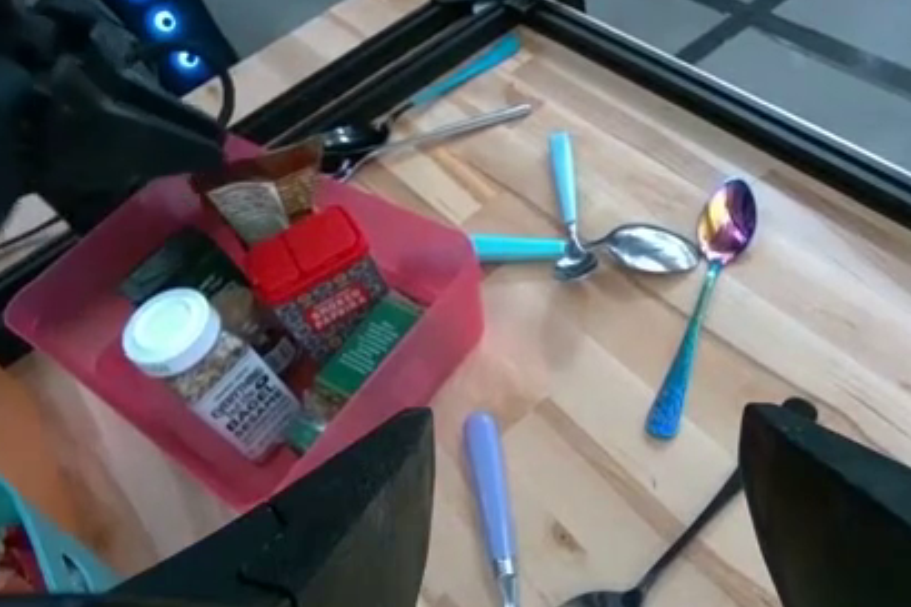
Could you estimate how far the white-capped spice jar at (207, 372) is from the fingertips of the gripper, in cm? -> Roughly 30.1 centimeters.
